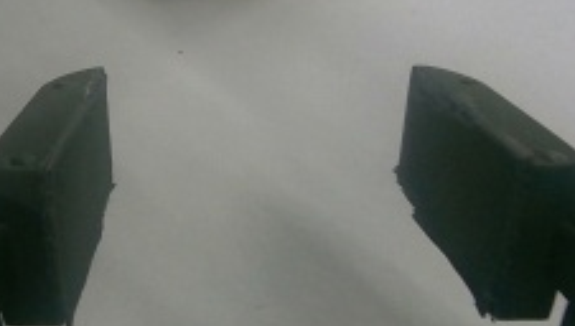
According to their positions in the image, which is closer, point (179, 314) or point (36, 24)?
point (179, 314)

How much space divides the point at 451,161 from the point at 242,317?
6.3cm

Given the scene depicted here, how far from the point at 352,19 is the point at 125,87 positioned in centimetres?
7.3

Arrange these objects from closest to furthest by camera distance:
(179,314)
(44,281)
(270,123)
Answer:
(44,281)
(179,314)
(270,123)

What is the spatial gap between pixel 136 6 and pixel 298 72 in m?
0.06

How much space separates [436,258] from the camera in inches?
5.47

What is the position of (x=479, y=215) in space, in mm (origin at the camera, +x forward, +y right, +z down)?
(87, 28, 7)

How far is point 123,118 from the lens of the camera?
151mm

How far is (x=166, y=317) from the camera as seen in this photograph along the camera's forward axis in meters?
0.13

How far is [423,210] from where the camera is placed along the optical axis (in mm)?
102

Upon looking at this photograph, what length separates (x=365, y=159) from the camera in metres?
0.15

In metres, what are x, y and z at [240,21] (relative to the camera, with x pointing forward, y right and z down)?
(0.170, -0.015, -0.044)

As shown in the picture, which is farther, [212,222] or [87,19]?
[87,19]

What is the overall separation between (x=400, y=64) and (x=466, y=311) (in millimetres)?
70

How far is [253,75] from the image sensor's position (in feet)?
0.53

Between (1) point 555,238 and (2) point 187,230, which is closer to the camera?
(1) point 555,238

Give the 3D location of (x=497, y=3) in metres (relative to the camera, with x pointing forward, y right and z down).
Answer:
(0.178, 0.065, -0.050)

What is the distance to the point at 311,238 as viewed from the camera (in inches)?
5.47

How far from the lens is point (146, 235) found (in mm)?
136

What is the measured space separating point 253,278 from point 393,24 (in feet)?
0.29

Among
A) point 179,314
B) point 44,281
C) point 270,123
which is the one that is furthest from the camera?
point 270,123

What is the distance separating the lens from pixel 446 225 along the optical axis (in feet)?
0.31
